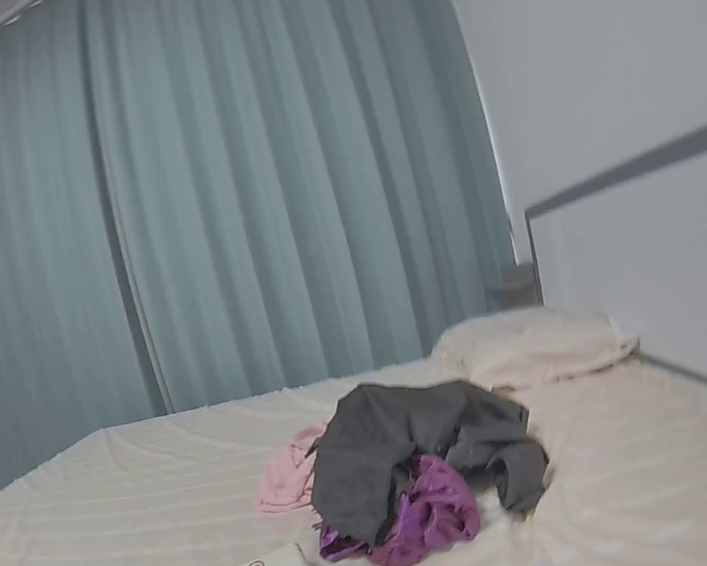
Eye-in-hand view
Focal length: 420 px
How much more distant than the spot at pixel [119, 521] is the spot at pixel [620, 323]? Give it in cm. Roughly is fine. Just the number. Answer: 26
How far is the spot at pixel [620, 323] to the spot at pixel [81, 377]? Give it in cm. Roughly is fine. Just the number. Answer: 228
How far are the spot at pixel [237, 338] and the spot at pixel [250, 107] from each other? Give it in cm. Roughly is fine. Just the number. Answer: 103
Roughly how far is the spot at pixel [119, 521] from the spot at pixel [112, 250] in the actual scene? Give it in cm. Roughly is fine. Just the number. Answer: 155
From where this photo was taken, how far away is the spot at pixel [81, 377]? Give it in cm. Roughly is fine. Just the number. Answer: 187
